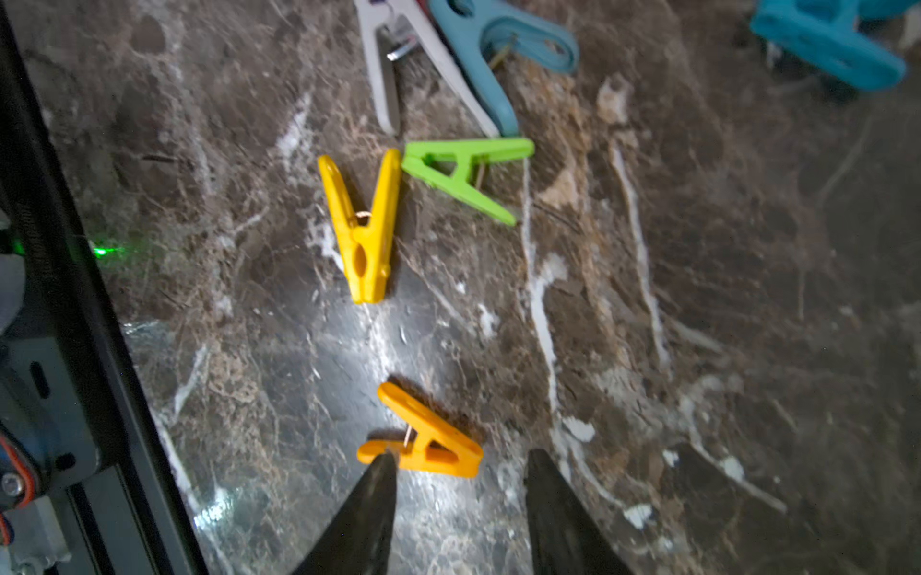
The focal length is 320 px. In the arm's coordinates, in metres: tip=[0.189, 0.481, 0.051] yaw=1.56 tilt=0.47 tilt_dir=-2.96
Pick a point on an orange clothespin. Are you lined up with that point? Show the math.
Orange clothespin: pixel (424, 443)
Where the gripper would land: (468, 416)
Error right in the picture ≈ -0.017 m
Error up in the picture ≈ -0.007 m
Picture right, in the arm's axes = (cos(yaw), sin(yaw)) = (cos(1.56), sin(1.56)) = (0.011, 1.000)
Picture up, in the arm's axes = (-sin(yaw), cos(yaw)) = (-1.000, 0.011)
Move = error right · picture right + error up · picture up = -0.017 · (0.011, 1.000) + (-0.007) · (-1.000, 0.011) = (0.007, -0.017) m
Goal = tip + move = (0.189, 0.481) + (0.007, -0.017) = (0.196, 0.464) m
Length of the move = √(0.007² + (-0.017)²) = 0.018 m
Lined up (within 0.02 m)? 0.018 < 0.02, so yes
